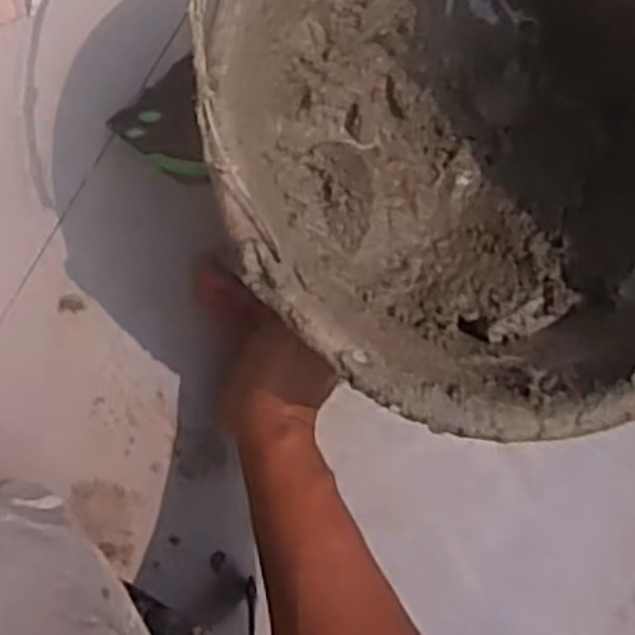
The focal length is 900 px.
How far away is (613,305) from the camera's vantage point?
51.3 centimetres

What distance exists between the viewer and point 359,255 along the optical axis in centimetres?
55.0

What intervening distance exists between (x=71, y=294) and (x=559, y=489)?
1.156 ft

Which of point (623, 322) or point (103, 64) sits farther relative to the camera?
point (103, 64)

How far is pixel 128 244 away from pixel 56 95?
4.41 inches

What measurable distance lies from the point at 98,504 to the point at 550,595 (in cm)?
31.5

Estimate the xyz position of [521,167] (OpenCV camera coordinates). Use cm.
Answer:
(12.3, -9.4, 57.1)

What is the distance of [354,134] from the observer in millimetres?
572

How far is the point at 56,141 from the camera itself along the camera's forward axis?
1.898 feet

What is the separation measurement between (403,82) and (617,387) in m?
0.228

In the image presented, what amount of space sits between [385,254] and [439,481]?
0.171 metres

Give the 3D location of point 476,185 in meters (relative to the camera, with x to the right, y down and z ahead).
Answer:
(0.096, -0.083, 0.573)

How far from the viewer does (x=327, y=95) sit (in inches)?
22.13

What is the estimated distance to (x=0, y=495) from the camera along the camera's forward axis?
46.7 cm

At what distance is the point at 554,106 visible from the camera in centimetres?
55.4

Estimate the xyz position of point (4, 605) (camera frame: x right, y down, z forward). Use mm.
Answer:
(-147, 133, 426)

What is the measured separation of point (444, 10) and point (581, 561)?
38.3 cm

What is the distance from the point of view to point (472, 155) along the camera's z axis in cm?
57.9

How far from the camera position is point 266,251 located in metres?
0.415
